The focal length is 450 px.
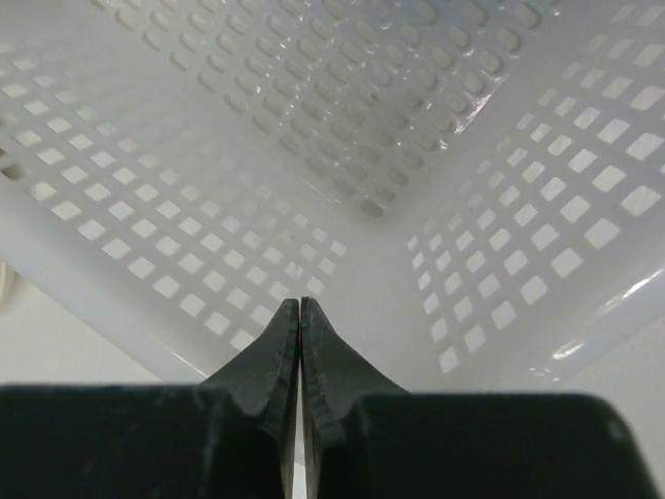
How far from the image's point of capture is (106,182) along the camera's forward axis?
15.3 centimetres

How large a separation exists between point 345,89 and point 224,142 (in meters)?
0.058

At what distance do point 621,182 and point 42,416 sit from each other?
0.477ft

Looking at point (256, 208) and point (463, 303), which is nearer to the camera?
point (463, 303)

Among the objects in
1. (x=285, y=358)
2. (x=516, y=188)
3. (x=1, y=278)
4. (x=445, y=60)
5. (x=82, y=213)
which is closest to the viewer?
(x=285, y=358)

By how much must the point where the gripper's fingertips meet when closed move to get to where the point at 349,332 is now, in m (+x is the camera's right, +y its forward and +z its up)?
(0.017, 0.021, -0.012)

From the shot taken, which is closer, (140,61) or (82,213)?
(82,213)

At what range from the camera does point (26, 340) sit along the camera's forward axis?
29.8cm

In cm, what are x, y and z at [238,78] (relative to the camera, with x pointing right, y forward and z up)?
(-4.3, 20.3, 7.8)

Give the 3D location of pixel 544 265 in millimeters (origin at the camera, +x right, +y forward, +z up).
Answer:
(64, 139, -5)

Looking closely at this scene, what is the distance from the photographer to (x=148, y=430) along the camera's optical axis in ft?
0.100

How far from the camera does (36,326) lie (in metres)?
0.290

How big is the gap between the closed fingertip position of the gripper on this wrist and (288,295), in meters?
0.022

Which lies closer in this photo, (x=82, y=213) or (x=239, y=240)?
(x=82, y=213)

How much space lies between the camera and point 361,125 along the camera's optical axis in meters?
0.201

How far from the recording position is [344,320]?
17.4 cm

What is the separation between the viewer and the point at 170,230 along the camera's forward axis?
0.157 metres

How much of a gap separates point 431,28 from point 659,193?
105mm

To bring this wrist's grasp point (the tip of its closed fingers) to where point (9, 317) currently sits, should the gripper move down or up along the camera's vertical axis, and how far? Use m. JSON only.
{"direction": "down", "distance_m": 0.028}

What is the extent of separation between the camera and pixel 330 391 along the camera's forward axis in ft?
0.243

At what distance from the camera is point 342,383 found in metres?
0.079

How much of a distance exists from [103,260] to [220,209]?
0.053 m

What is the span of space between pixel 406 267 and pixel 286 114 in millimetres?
88

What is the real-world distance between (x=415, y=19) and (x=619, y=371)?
184mm

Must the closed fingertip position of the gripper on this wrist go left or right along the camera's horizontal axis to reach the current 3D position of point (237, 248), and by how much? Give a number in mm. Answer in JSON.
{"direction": "left", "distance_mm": 25}

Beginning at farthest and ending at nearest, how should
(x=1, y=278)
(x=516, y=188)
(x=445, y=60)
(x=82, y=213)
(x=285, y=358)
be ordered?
(x=1, y=278) > (x=445, y=60) > (x=516, y=188) > (x=82, y=213) > (x=285, y=358)

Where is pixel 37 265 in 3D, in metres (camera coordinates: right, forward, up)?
(-0.089, 0.129, -0.005)
